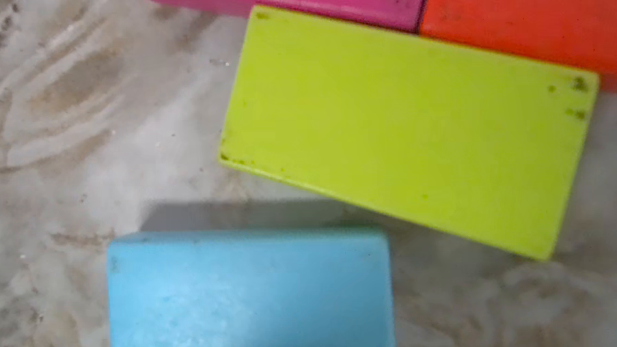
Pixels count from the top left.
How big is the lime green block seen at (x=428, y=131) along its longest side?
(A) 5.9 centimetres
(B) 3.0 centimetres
A

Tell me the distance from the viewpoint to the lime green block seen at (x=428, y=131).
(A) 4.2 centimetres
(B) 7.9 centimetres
B

